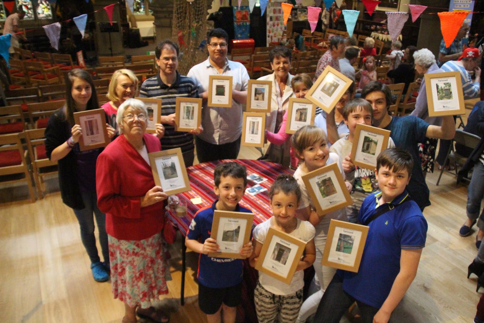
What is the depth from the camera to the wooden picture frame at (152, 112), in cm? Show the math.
Opposite edges: (148, 97), (148, 133)
True span across the view ≈ 27.8 cm
Apparent span = 133 - 97 = 36 px
Focal length ≈ 370 px
Depth = focal length * true span / apparent span = 370 * 27.8 / 36 = 285.7 cm
